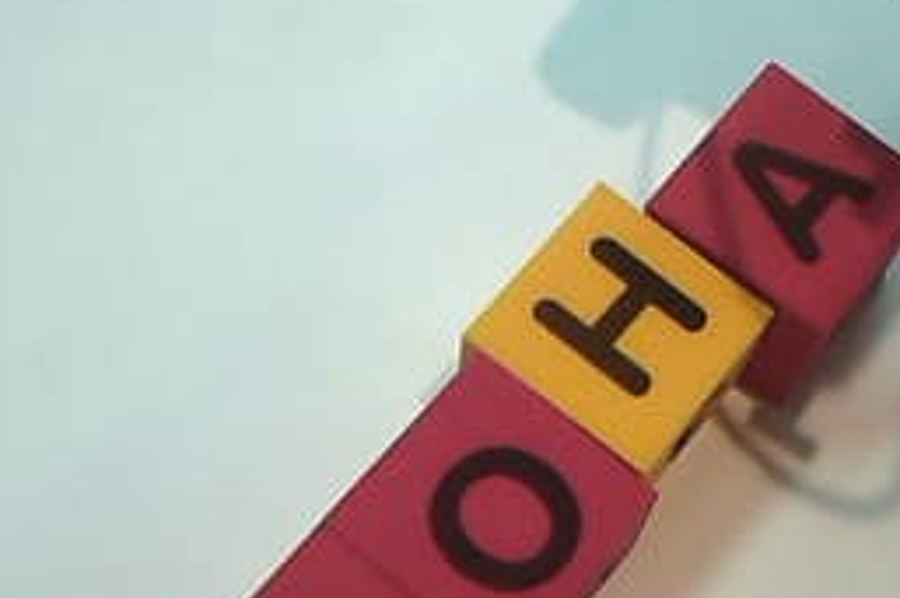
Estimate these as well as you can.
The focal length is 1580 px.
(1) 28 millimetres of clearance, enough for the yellow block? Return a boolean.
Solution: false
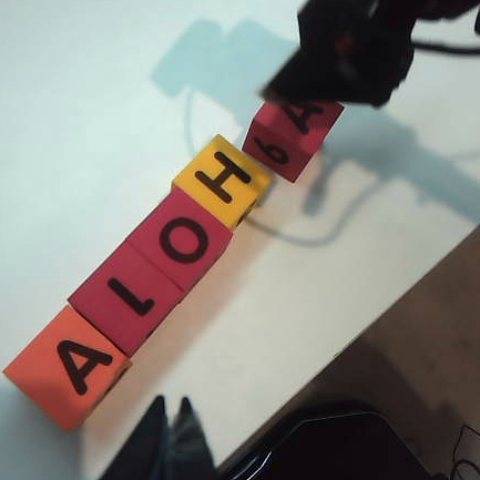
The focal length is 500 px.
(2) 100 millimetres of clearance, enough for the orange cube? Return a boolean.
Solution: true
